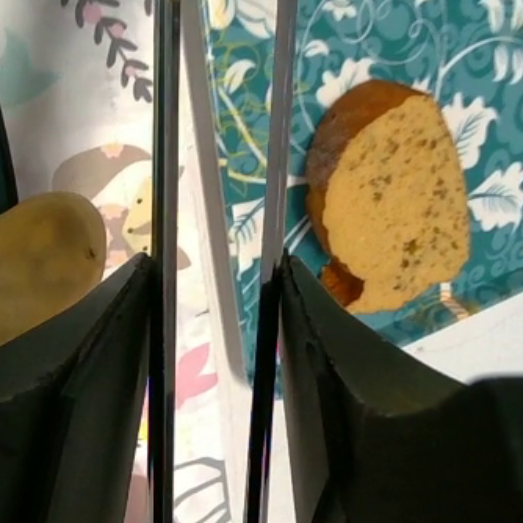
Operator: Along the direction of approach, how far does the slice near (385,177) lie ahead of the tips?
Options: 11.3 cm | 43.3 cm | 22.1 cm | 5.8 cm
Robot: 11.3 cm
Operator: hmm, the slice near (385,177)... left of my hand or right?
Options: left | right
Robot: right
Operator: lateral offset of the plate near (486,13) from the gripper fingers?
Options: left 13.6 cm | right 13.6 cm
Robot: right 13.6 cm
Operator: Along the line the hand is pointing, how far ahead of the fingertips does the plate near (486,13) lie?
Options: 31.2 cm | 20.3 cm | 13.2 cm | 47.9 cm
Robot: 20.3 cm
